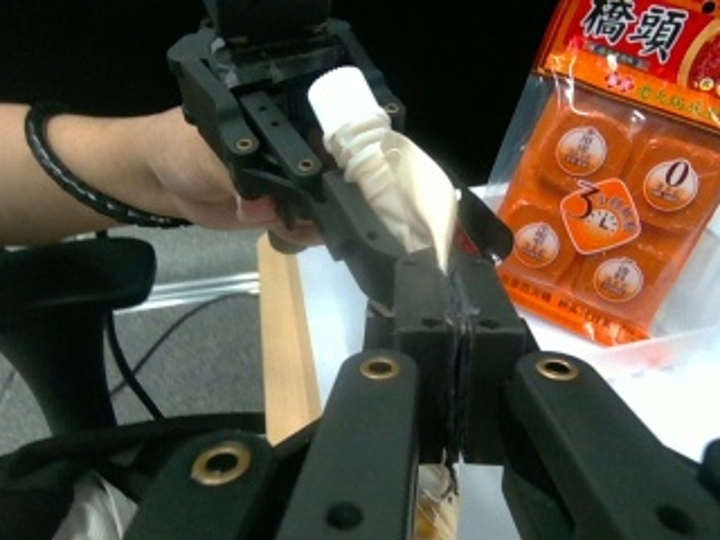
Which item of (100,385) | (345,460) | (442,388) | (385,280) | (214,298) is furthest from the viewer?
(214,298)

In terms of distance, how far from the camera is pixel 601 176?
1.170ft

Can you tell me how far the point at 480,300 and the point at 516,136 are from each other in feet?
1.092

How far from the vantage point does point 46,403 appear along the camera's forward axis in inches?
19.88

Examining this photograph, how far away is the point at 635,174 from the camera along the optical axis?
34.8 centimetres

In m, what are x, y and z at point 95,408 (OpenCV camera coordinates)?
(-0.272, 0.143, 0.521)

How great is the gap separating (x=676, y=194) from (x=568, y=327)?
0.430 ft

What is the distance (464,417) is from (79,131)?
288mm

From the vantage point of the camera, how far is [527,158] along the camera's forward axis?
0.380 m

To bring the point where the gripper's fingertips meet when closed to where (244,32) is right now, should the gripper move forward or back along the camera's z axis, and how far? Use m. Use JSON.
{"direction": "forward", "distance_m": 0.070}

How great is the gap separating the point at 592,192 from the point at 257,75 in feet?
0.930

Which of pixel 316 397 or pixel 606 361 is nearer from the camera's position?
pixel 606 361

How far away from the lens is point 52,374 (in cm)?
47.7

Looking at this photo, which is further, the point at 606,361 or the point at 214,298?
the point at 214,298

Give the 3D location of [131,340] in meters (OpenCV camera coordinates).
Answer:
(-0.608, 0.190, 1.344)

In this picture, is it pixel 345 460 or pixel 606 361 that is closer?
pixel 345 460

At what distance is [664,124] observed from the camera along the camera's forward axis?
33.5 centimetres

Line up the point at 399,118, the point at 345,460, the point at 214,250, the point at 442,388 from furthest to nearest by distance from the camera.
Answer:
the point at 214,250 > the point at 399,118 > the point at 442,388 > the point at 345,460

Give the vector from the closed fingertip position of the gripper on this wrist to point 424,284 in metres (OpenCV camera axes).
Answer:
(-0.004, -0.004, -0.018)

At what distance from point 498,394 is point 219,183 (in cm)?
17.2

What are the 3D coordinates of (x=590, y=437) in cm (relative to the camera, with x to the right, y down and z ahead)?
(2.8, 2.0, 5.7)

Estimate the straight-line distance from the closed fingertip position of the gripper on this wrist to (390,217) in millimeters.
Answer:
31

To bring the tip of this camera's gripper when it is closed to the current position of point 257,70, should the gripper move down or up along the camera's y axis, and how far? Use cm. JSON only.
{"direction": "up", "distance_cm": 7.8}

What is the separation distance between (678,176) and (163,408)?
1157 mm

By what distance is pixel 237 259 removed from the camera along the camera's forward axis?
157.9 centimetres

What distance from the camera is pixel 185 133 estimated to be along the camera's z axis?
0.729ft

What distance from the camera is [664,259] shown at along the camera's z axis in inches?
14.05
